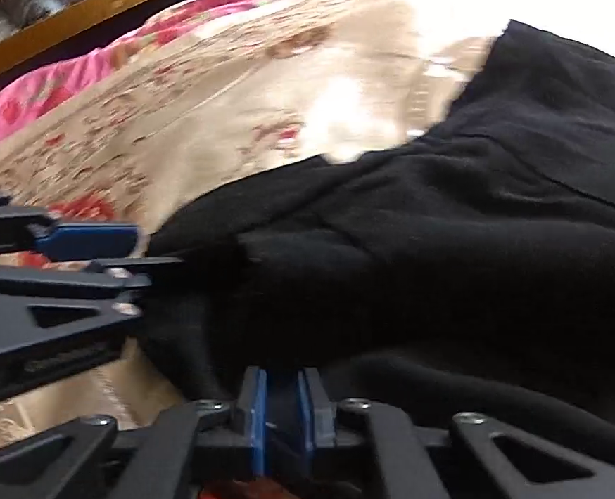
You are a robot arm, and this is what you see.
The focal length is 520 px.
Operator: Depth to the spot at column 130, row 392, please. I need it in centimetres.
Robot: 23.5 centimetres.
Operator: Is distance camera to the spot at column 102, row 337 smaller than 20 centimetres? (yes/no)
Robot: Yes.
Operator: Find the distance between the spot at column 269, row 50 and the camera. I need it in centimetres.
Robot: 54.0 centimetres.
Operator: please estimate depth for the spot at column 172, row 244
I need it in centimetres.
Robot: 23.3 centimetres.
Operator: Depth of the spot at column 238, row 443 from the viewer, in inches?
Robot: 3.5 inches.
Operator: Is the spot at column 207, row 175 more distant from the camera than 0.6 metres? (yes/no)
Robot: No.
